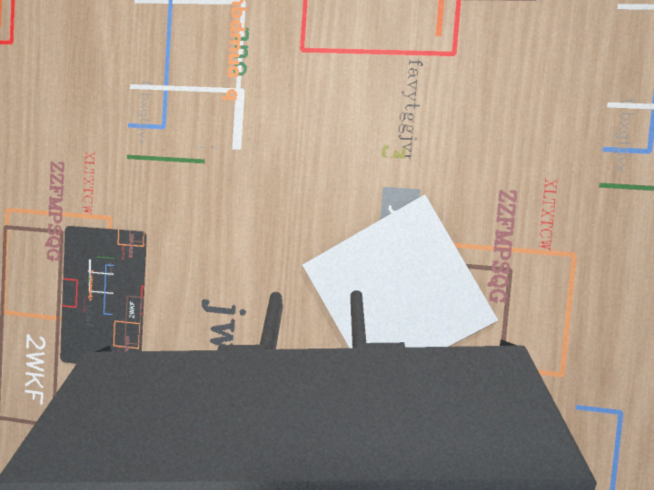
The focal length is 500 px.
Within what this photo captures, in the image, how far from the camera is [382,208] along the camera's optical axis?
0.914ft

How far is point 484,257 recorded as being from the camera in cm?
27.2

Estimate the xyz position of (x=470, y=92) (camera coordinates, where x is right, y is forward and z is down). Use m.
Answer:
(0.078, 0.269, -0.083)

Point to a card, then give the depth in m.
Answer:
(102, 290), 0.305 m

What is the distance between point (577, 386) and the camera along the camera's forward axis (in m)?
0.268

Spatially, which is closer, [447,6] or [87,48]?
[447,6]

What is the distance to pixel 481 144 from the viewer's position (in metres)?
0.269

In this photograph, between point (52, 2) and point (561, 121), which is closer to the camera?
point (561, 121)

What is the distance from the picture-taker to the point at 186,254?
29.7 centimetres

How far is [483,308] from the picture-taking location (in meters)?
0.270

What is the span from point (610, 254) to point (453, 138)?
10.3 centimetres

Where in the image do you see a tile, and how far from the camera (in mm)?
(402,281), 276 mm

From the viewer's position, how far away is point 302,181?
0.285 meters

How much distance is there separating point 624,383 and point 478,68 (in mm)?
186

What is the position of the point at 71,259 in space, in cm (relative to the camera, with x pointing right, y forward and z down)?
(-15.8, 30.7, 0.9)

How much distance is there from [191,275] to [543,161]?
21.0 cm

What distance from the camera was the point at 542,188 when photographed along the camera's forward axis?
0.266 metres

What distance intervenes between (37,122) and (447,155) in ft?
0.818
